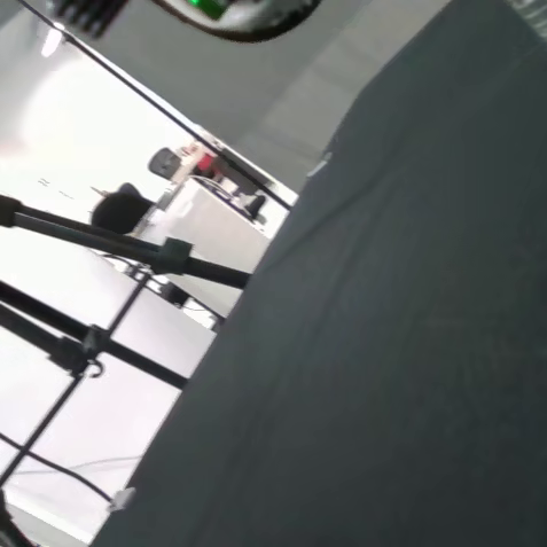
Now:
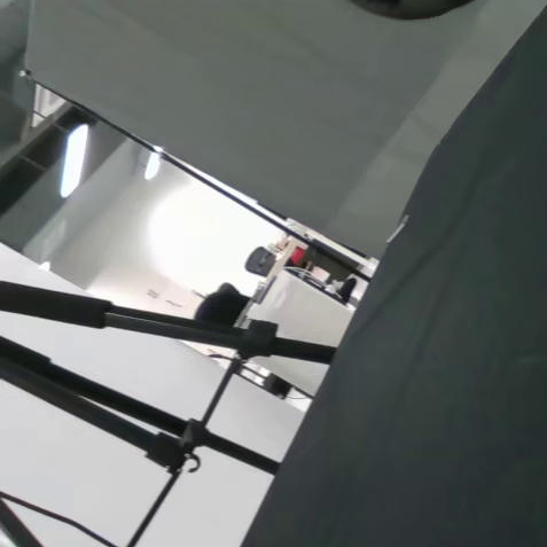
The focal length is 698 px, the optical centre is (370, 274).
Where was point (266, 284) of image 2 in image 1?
[172, 191]
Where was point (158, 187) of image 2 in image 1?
[59, 68]
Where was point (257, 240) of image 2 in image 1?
[163, 140]
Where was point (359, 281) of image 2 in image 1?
[268, 199]
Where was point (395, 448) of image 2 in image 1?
[307, 382]
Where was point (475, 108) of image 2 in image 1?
[408, 57]
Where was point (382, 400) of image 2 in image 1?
[297, 336]
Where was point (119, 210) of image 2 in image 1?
[13, 88]
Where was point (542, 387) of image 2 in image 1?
[445, 349]
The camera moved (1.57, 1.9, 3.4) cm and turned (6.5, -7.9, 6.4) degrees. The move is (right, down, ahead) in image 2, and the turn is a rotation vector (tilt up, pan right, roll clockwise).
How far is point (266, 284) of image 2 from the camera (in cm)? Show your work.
Match in image 1: (172, 191)
Lens distortion: small
With the camera's turn undone = (172, 191) rotated by (-6.5, 7.9, -6.4) degrees = (270, 288)
Parallax in x = 270 - 266 = 4 px, too small to triangulate
Depth by eye ≈ 276.7 cm
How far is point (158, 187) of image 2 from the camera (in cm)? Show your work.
Match in image 1: (59, 68)
Lens distortion: small
With the camera's turn undone = (59, 68) rotated by (-6.5, 7.9, -6.4) degrees = (159, 187)
Parallax in x = 159 - 158 = 1 px, too small to triangulate
Depth by eye ≈ 780.9 cm
